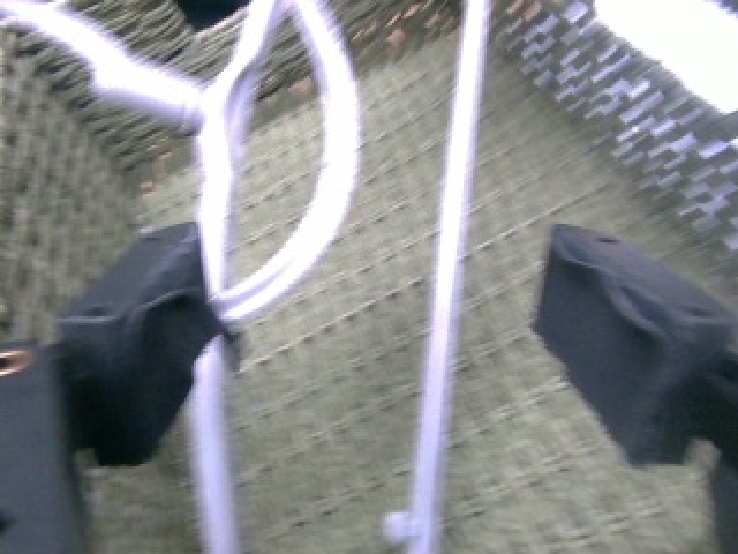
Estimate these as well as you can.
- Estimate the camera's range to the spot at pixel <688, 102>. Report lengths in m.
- Approximately 0.192 m.
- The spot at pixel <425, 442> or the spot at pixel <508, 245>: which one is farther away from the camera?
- The spot at pixel <508, 245> is further away.
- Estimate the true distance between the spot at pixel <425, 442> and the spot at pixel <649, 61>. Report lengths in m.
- I'd say 0.179 m.
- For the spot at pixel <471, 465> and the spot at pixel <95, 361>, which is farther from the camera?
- Probably the spot at pixel <471, 465>.
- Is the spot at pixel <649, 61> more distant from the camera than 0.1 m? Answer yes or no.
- Yes
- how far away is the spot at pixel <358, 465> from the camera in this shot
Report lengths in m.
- It's about 0.218 m away.
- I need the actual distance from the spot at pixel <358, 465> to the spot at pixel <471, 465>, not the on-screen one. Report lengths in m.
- 0.048 m or so.
